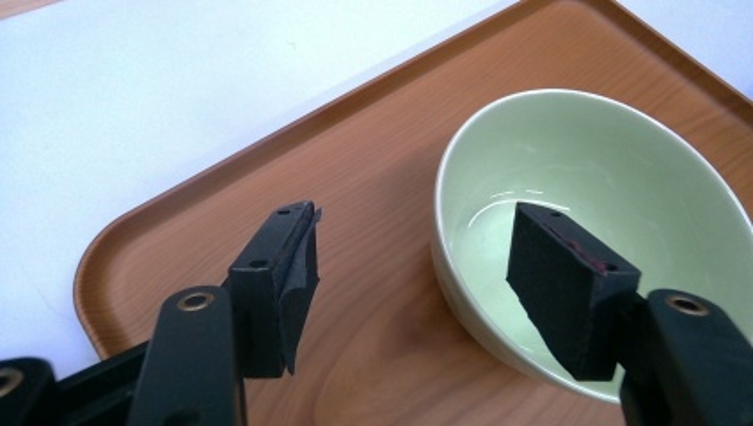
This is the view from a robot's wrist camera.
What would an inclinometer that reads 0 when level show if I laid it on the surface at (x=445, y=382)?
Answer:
0 deg.
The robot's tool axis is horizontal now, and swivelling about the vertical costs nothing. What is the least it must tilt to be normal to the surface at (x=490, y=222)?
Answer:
66 deg.
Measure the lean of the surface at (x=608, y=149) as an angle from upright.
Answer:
17 deg.
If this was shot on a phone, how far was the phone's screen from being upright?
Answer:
64 deg.
